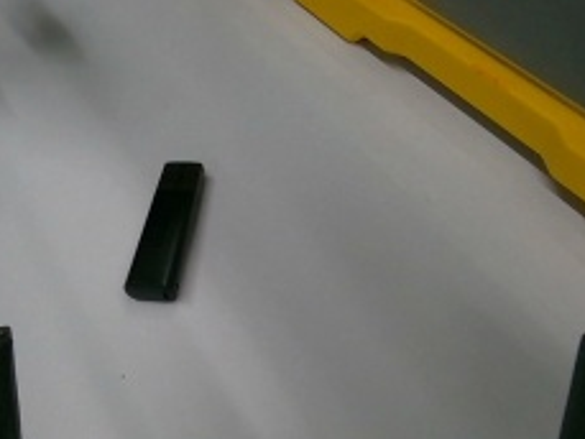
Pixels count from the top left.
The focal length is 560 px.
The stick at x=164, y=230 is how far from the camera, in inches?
~7.9 in
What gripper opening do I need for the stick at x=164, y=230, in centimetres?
~1.8 cm
